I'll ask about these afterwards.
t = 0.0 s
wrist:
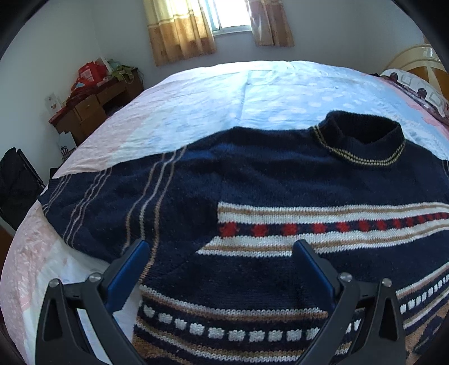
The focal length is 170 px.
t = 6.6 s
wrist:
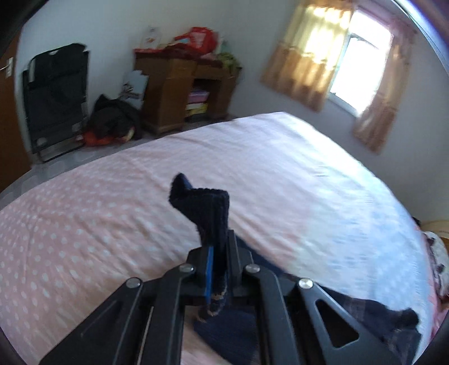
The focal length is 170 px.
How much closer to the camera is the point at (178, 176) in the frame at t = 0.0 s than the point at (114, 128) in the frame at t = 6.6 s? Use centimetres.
91.3 centimetres
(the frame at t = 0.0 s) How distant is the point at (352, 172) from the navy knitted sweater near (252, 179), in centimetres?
Roughly 11.6 centimetres
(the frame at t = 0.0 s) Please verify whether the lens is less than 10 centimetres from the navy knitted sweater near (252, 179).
No
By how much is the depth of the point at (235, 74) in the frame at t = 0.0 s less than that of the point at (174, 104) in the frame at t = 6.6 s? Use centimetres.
78.1 centimetres
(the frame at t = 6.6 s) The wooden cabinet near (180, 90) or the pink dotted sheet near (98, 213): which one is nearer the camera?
The pink dotted sheet
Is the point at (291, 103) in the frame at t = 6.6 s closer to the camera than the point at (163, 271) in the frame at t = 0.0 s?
No
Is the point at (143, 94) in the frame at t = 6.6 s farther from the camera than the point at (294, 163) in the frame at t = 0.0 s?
Yes
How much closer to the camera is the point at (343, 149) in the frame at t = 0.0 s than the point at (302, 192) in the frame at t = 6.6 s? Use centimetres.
19.7 centimetres
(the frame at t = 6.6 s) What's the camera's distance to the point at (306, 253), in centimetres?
Roughly 24.1 centimetres
